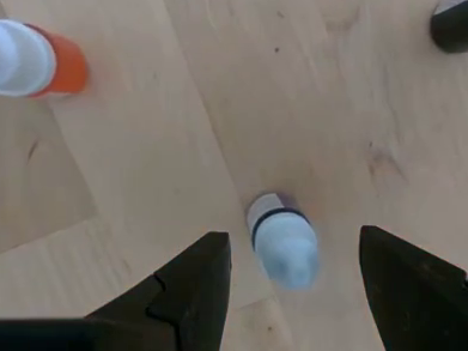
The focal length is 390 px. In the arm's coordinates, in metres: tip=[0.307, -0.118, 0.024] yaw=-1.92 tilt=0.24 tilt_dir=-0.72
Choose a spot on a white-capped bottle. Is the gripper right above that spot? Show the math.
White-capped bottle: at (279, 235)
Going straight down, the gripper lands at: (296, 241)
Gap right in the picture ≈ -0.005 m
Gap up in the picture ≈ 0.003 m
Picture right, in the arm's axes = (cos(yaw), sin(yaw)) = (cos(-1.92), sin(-1.92)) = (-0.342, -0.940)
Picture up, in the arm's axes = (-sin(yaw), cos(yaw)) = (0.940, -0.342)
Move = gap right × picture right + gap up × picture up = -0.005 × (-0.342, -0.940) + 0.003 × (0.940, -0.342) = (0.005, 0.004) m
New position = tip + move = (0.307, -0.118) + (0.005, 0.004) = (0.312, -0.114) m
Length of the move = √(0.005² + 0.004²) = 0.006 m
Lined up (within 0.02 m)? 0.006 < 0.02, so yes
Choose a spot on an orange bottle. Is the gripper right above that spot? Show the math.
Orange bottle: at (25, 59)
Going straight down, the gripper lands at: (296, 241)
Gap right in the picture ≈ -0.064 m
Gap up in the picture ≈ 0.047 m
Picture right, in the arm's axes = (cos(yaw), sin(yaw)) = (cos(-1.92), sin(-1.92)) = (-0.342, -0.940)
Picture up, in the arm's axes = (-sin(yaw), cos(yaw)) = (0.940, -0.342)
Move = gap right × picture right + gap up × picture up = -0.064 × (-0.342, -0.940) + 0.047 × (0.940, -0.342) = (0.066, 0.044) m
New position = tip + move = (0.307, -0.118) + (0.066, 0.044) = (0.373, -0.074) m
Length of the move = √(0.066² + 0.044²) = 0.079 m
Lined up (within 0.02 m)? 0.079 ≥ 0.02, so no
